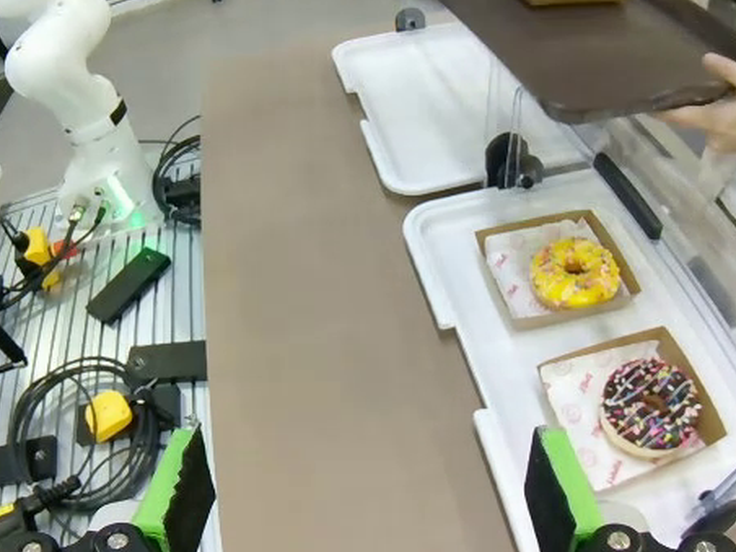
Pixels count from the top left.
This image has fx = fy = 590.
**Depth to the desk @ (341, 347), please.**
597 millimetres.

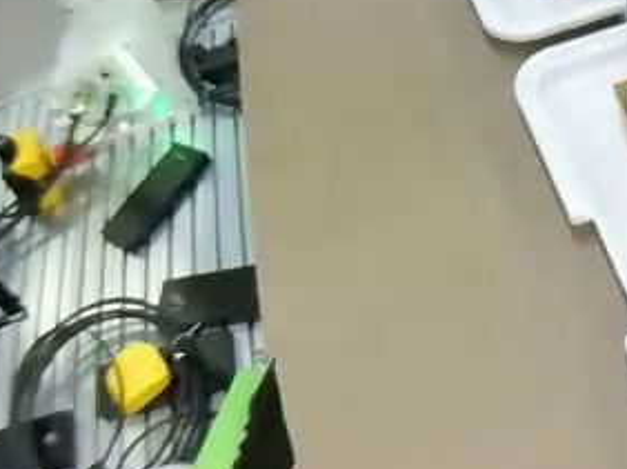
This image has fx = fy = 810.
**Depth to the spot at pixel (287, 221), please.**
666 millimetres.

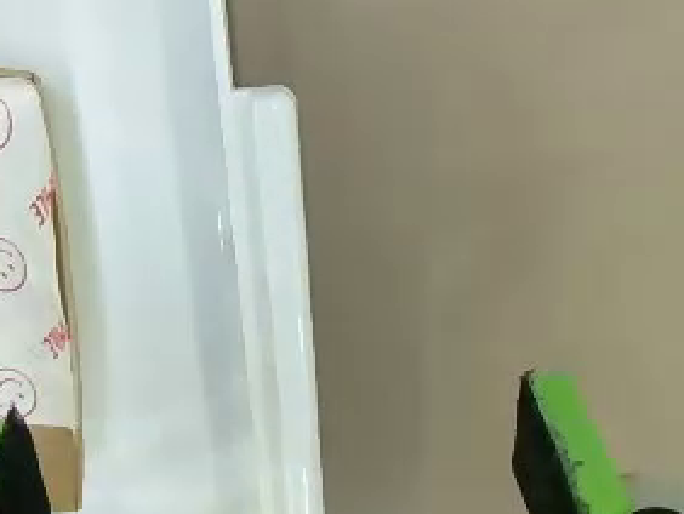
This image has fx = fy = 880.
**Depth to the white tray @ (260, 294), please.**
232 millimetres.

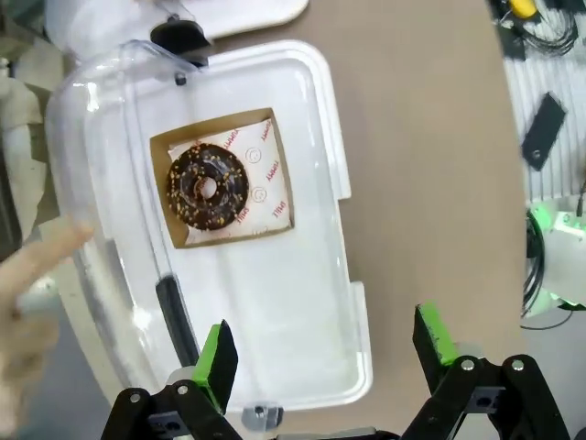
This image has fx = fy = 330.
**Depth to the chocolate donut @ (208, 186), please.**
353 millimetres.

